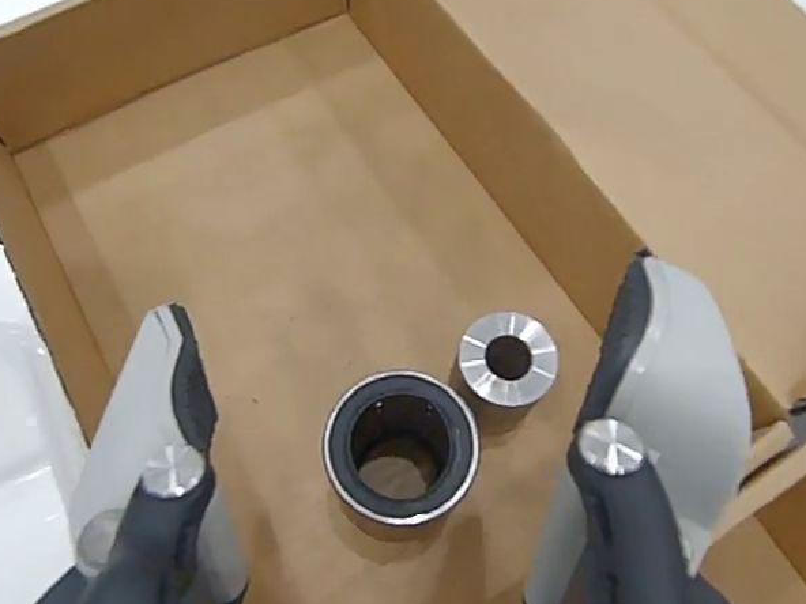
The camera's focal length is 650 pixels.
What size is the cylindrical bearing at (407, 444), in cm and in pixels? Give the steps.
True size: about 5.1 cm
Edge pixels: (336, 492), (465, 406)
Apparent size = sqrt((465 - 336)^2 + (492 - 406)^2) = 155 px
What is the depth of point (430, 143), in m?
0.348
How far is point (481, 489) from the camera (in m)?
0.277
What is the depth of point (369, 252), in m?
0.320
